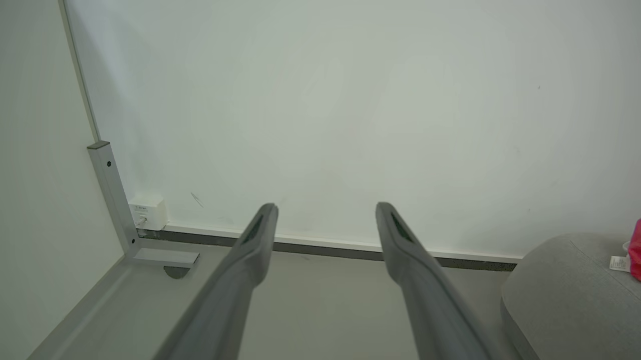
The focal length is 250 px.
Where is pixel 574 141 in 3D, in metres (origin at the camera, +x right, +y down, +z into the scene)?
(0.684, -0.136, 0.629)

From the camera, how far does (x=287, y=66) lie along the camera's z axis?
56.1cm

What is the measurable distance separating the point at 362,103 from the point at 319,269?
0.508m

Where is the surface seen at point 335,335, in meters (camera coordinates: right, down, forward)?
(0.035, 0.356, 0.594)

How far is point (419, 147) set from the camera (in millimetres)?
648

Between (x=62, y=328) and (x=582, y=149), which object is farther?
(x=582, y=149)

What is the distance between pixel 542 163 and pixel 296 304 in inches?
30.92

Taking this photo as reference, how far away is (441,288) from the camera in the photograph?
66mm

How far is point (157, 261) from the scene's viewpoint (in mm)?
643

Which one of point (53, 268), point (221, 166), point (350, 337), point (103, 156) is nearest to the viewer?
point (53, 268)

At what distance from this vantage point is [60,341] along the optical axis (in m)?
0.468

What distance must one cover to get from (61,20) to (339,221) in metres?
0.753

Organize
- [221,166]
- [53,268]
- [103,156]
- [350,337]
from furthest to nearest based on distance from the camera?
[221,166] → [350,337] → [103,156] → [53,268]

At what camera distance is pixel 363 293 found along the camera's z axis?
0.716 meters

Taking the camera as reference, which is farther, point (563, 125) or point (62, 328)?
point (563, 125)

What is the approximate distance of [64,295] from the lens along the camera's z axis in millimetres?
458

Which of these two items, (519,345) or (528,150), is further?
(528,150)

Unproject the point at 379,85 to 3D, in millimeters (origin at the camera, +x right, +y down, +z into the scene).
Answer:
(139, -252, 578)

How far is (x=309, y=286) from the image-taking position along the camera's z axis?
0.713 meters

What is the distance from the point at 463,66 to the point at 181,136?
72.3 centimetres

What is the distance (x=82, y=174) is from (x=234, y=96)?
360mm

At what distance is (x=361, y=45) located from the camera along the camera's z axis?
539 millimetres

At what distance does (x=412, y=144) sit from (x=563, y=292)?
0.442m
